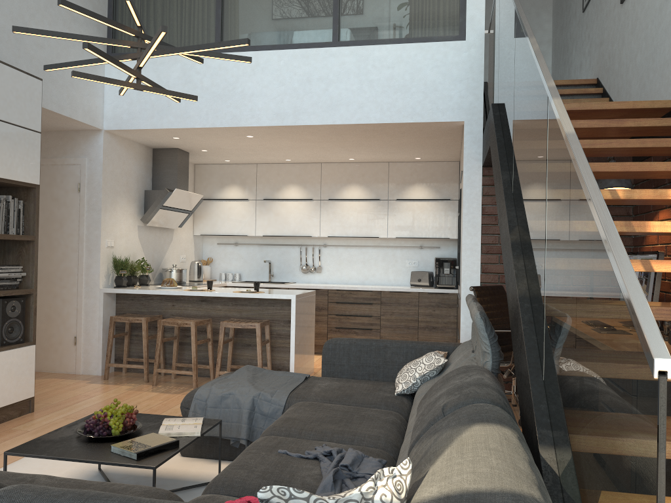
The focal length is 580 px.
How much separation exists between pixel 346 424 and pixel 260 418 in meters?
0.71

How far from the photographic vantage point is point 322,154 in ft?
22.4

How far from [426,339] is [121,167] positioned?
12.8ft

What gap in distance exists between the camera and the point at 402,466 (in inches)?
53.3

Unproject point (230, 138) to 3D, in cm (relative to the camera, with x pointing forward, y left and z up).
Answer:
(597, 107, 116)

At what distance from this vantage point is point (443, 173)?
23.3ft

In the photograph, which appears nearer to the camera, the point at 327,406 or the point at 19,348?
the point at 327,406

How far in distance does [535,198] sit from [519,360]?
0.60 meters

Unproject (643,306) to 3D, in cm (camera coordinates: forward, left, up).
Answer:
(95, -50, -9)

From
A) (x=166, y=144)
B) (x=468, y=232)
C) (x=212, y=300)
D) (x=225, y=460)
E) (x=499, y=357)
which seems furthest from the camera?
(x=166, y=144)

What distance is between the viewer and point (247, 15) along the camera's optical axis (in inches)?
215

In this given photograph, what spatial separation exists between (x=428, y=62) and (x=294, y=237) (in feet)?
10.6

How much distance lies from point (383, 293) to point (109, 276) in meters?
3.07

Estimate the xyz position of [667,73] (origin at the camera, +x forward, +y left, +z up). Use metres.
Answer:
(4.04, -2.30, 1.24)

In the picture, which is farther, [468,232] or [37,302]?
[37,302]

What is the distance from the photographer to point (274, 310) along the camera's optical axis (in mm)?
5559

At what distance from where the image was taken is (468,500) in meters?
1.10

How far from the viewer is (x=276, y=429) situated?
2664 mm

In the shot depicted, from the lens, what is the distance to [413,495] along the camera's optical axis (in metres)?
1.36

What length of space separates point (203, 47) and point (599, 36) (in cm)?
484

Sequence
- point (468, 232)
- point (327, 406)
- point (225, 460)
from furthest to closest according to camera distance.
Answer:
point (468, 232)
point (225, 460)
point (327, 406)

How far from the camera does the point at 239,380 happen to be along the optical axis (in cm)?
347

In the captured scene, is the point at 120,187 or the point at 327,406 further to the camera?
the point at 120,187
